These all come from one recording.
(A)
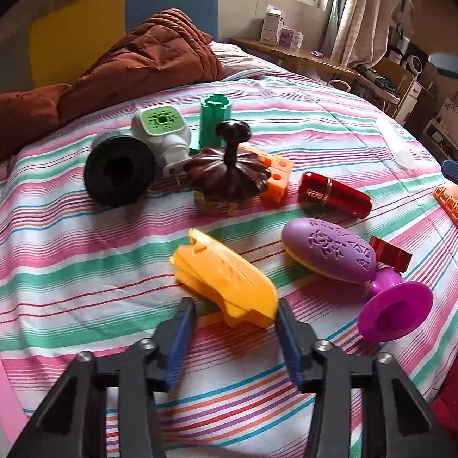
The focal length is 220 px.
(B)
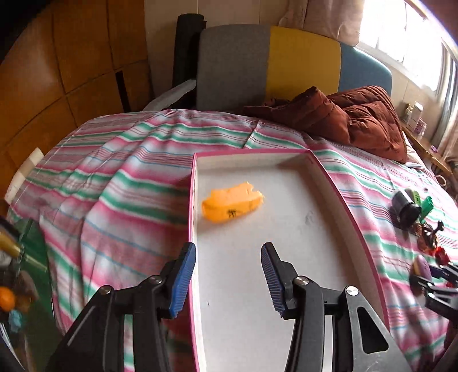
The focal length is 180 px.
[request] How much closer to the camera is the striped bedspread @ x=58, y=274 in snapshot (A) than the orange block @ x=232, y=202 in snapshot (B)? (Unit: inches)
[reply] 2.9
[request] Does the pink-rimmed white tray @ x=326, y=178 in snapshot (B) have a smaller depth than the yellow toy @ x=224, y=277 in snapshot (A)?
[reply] No.
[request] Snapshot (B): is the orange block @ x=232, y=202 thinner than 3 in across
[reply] Yes.
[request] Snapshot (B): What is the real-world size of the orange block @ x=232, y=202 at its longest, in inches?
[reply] 3.0
